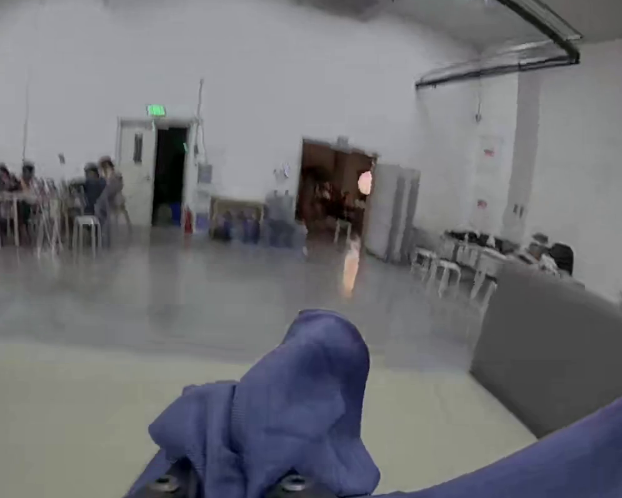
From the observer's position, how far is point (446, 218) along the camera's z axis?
8097 millimetres

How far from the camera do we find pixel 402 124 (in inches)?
290.68

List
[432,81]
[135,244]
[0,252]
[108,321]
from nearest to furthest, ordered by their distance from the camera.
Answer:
1. [108,321]
2. [0,252]
3. [135,244]
4. [432,81]

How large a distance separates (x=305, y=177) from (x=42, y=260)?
529.0 cm

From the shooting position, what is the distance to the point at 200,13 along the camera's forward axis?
5.827m

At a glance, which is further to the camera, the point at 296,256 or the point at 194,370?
the point at 296,256

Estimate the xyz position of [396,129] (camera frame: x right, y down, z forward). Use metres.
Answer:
(1.875, -2.550, 7.369)

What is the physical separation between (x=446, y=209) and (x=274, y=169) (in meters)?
4.045

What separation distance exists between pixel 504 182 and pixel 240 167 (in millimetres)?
5708

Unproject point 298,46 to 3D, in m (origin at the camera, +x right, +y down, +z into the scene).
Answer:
(-0.049, -4.027, 6.487)

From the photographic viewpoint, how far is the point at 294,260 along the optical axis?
5681mm

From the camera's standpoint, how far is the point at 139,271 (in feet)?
12.433

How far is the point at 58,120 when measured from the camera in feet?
17.930

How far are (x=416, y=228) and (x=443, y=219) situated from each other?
5.282ft

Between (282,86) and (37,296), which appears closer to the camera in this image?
(37,296)

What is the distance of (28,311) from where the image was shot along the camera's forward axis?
223.6 cm

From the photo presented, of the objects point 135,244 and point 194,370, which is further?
point 135,244

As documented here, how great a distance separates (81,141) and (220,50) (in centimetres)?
319.0

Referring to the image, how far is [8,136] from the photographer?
516.0cm

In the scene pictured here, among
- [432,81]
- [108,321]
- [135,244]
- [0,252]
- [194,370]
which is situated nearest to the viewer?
[194,370]

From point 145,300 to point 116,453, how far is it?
2.603 metres

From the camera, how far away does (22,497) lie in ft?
1.372

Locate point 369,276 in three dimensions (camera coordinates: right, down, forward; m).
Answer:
(0.913, 0.400, 5.499)
